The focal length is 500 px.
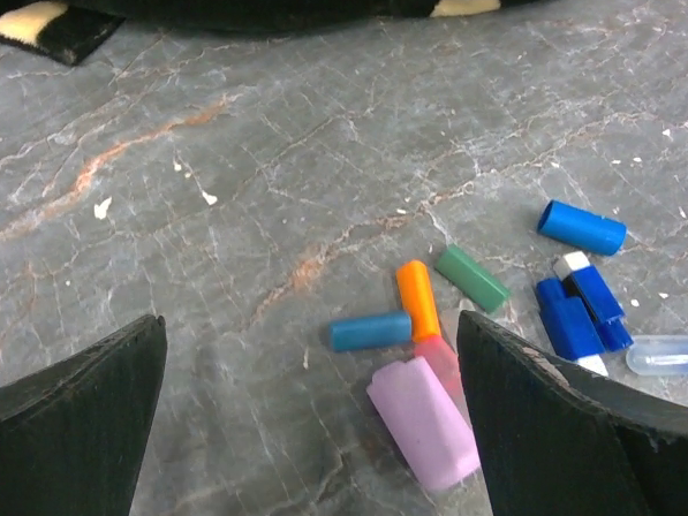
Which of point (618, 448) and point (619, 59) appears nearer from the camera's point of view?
point (618, 448)

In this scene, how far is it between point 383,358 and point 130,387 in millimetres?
100

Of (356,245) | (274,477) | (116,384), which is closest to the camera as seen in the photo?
(116,384)

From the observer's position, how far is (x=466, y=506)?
6.65 inches

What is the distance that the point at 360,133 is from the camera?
243 mm

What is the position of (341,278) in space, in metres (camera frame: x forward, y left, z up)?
(0.206, 0.001, -0.008)

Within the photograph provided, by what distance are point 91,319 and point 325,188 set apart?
0.113 meters

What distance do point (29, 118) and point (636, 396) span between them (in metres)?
0.270

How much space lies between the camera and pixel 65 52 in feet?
0.817

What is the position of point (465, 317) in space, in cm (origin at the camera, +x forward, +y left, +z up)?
(14.4, -3.4, -1.7)

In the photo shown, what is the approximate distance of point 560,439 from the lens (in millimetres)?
88

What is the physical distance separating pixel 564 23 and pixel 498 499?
27.0cm

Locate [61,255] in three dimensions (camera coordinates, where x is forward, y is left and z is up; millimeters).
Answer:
(203, 119, 1)

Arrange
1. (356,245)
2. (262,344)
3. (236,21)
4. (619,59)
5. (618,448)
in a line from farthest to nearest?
(619,59)
(236,21)
(356,245)
(262,344)
(618,448)

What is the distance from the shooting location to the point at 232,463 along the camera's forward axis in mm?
170

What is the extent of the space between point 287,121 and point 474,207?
9.8cm

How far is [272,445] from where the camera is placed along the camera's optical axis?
0.174 meters

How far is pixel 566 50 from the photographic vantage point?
0.279 m

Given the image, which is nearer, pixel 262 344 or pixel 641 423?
pixel 641 423

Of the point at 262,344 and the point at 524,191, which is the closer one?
the point at 262,344

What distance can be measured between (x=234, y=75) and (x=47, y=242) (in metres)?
0.124

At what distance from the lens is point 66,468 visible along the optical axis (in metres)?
0.086

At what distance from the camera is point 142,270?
0.203 m
